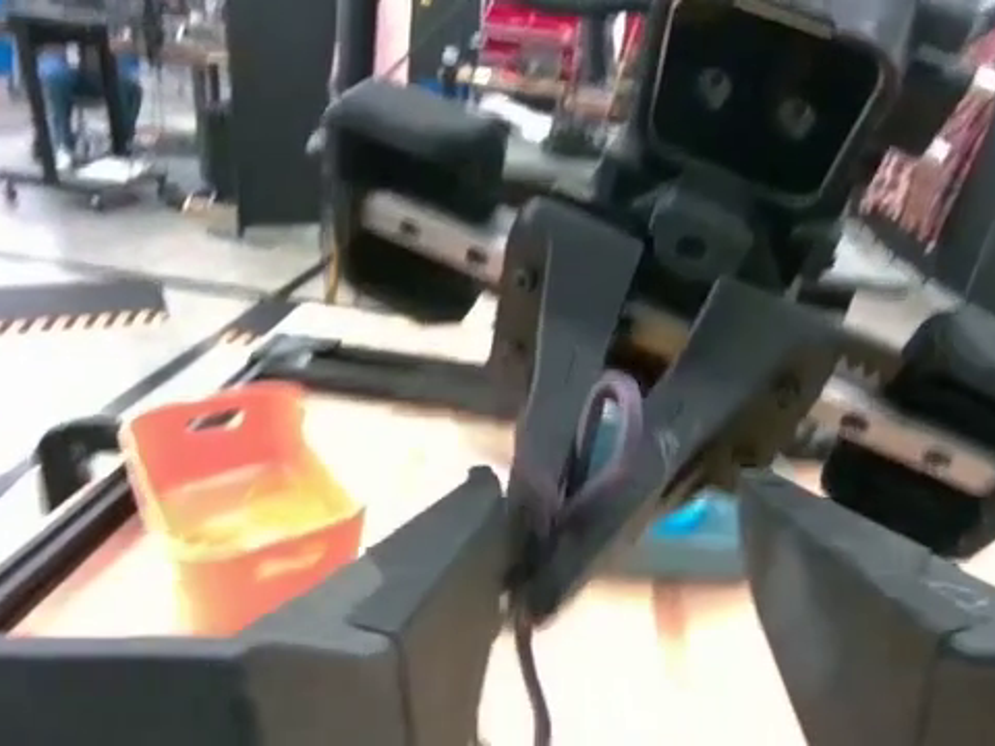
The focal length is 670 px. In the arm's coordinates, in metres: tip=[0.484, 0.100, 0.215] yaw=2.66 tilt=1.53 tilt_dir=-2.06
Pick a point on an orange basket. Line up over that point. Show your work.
Orange basket: at (247, 506)
Where the gripper would land: (616, 549)
Offset right in the image ≈ -0.186 m
Offset up in the image ≈ 0.261 m
Image right, in the arm's axes = (cos(yaw), sin(yaw)) = (cos(2.66), sin(2.66)) = (-0.886, 0.463)
Image up, in the arm's axes = (-sin(yaw), cos(yaw)) = (-0.463, -0.886)
Move = offset right × image right + offset up × image up = -0.186 × (-0.886, 0.463) + 0.261 × (-0.463, -0.886) = (0.044, -0.317) m
Target = tip + move = (0.484, 0.100) + (0.044, -0.317) = (0.528, -0.217) m
Distance to move = √(0.044² + (-0.317)²) = 0.320 m
Already lined up (within 0.02 m)? 0.320 ≥ 0.02, so no
